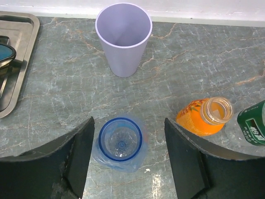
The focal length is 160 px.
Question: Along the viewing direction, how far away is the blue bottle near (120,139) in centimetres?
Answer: 31.3 cm from the camera.

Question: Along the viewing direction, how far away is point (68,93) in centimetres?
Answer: 34.2 cm from the camera.

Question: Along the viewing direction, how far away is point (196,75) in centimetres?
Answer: 37.0 cm from the camera.

